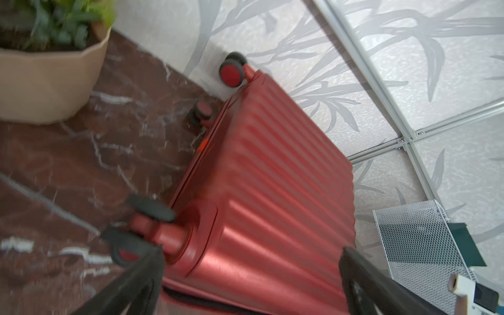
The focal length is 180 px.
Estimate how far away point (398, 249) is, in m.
0.572
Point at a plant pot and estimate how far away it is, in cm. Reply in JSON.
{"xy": [48, 82], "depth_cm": 22.3}
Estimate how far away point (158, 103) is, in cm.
46.3
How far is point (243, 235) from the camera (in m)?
0.213
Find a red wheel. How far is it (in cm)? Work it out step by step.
Location: (231, 72)
Edges: (220, 66), (244, 78)
Apparent size = √((244 − 220)² + (78 − 66)²) = 27 px
Actual size ≈ 5.3 cm
Distance from the camera = focal length × actual size ÷ apparent size = 180 × 5.3 ÷ 27 = 35.3 cm
